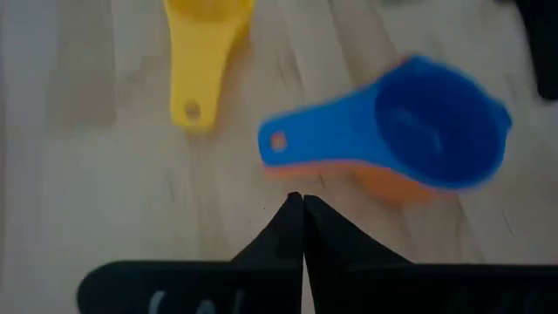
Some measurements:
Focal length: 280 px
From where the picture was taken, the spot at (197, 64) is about 18.5cm away.
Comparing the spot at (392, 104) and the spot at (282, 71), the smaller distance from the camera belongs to the spot at (392, 104).
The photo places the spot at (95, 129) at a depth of 19.2cm.
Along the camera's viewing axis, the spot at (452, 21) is 27.3cm out.
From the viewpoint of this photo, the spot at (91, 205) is 17.4cm away.
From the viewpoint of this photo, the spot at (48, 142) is 18.5cm away.
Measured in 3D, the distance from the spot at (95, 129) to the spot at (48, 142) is 2.9cm.
